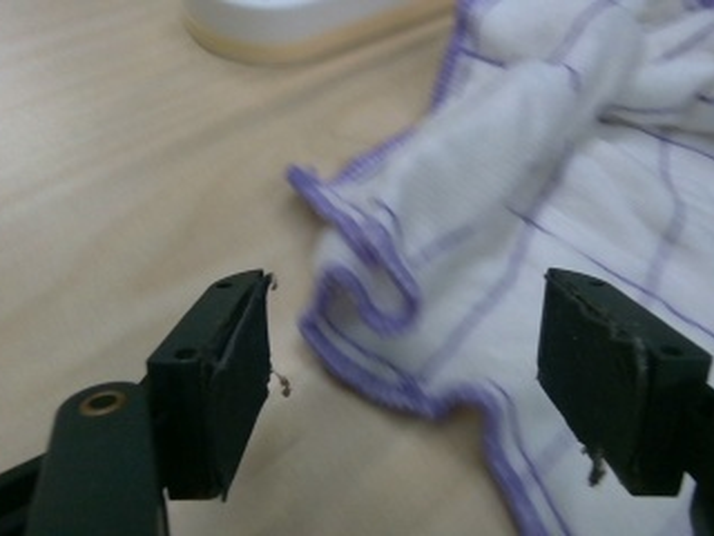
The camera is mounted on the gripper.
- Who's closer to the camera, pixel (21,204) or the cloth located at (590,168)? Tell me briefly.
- Pixel (21,204), I think.
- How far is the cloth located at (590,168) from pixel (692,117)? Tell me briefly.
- Close to 5.7 cm.
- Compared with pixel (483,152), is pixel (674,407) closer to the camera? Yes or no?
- Yes.
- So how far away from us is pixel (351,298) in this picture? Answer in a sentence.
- It's about 13.9 cm away.
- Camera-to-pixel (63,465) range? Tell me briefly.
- Approximately 5.5 cm.
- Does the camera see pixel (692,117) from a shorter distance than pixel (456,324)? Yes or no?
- No.
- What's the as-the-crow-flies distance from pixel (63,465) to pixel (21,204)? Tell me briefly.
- Roughly 12.1 cm in a straight line.
